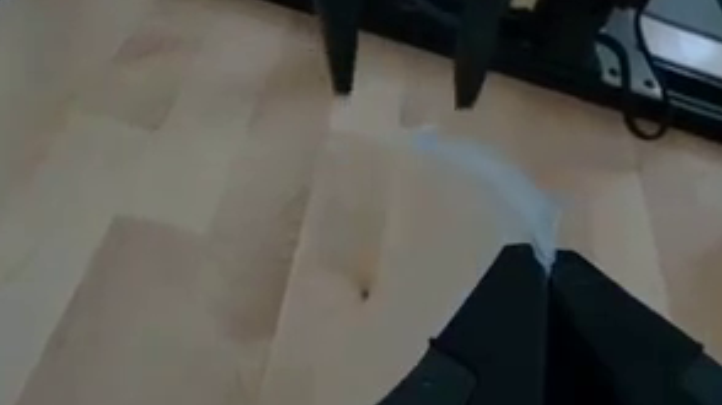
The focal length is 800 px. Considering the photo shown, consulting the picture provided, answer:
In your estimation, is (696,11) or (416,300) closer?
(416,300)

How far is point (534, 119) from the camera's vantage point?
54.9 cm

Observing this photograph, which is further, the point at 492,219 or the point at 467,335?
the point at 492,219

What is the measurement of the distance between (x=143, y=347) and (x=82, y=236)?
0.066 metres

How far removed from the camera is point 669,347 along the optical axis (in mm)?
72

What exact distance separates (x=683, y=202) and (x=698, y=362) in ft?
1.622

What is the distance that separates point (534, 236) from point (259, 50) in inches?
8.44

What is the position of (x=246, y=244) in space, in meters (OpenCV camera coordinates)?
(-0.054, 0.020, 0.402)

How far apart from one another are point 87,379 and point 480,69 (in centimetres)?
22.0

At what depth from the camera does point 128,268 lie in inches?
14.74

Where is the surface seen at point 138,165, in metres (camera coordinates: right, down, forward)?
(-0.112, -0.020, 0.422)

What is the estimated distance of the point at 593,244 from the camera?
47.0cm

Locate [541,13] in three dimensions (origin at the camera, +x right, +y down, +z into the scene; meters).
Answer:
(0.135, -0.141, 0.574)

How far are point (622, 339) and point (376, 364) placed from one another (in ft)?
0.991

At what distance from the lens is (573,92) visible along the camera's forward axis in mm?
582

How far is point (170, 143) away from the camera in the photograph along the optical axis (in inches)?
17.30

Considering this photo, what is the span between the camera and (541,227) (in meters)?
0.469

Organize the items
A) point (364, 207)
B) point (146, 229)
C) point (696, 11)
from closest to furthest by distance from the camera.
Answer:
point (146, 229) → point (364, 207) → point (696, 11)

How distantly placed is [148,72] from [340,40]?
0.312 metres

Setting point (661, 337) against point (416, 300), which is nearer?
point (661, 337)

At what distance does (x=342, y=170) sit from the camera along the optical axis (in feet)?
1.505

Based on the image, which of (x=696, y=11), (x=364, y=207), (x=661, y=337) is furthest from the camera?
(x=696, y=11)

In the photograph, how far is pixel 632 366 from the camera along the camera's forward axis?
69 mm
